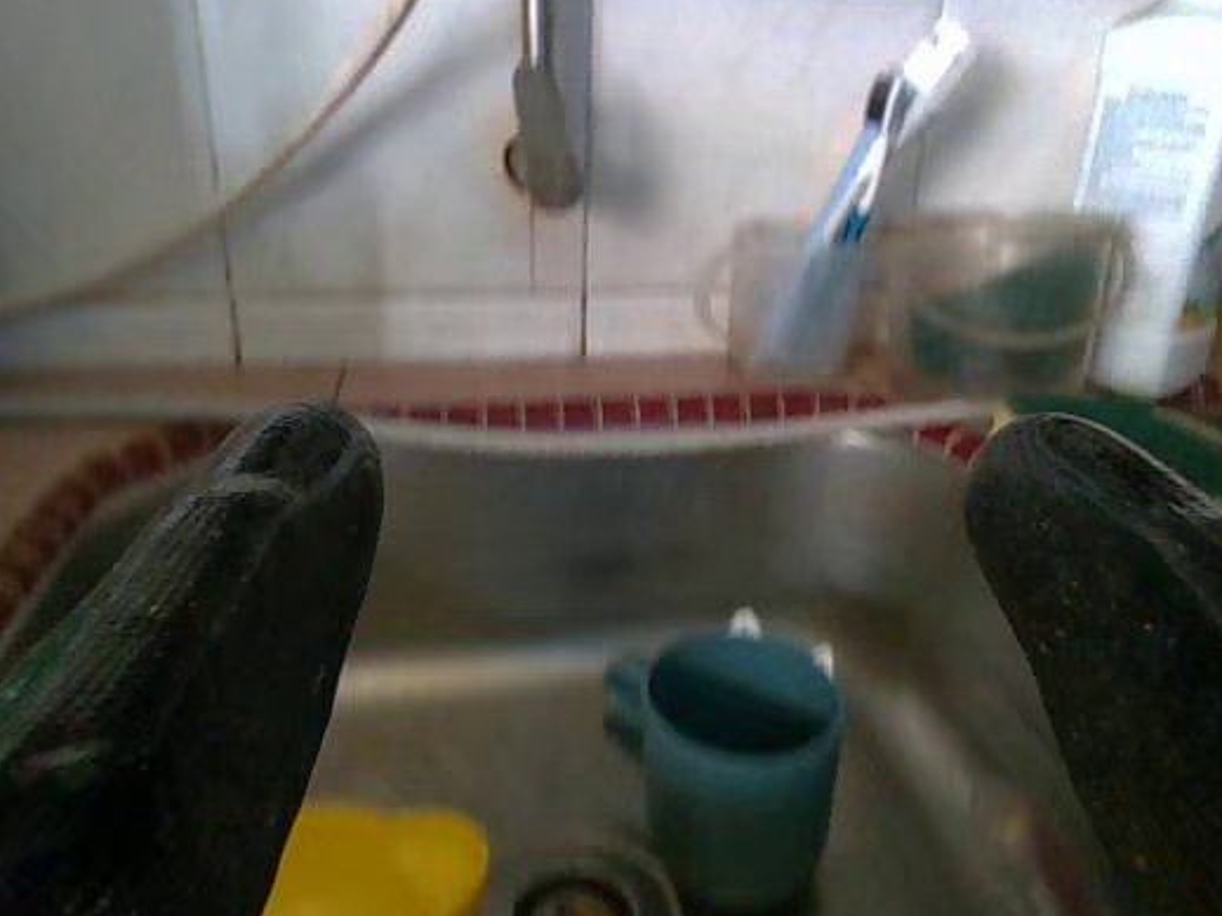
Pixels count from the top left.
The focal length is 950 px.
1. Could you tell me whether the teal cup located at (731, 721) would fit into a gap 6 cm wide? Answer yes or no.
No.
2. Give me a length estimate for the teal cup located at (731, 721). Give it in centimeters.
That's around 10.8 cm.
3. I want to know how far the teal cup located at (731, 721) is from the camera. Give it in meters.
0.415 m.
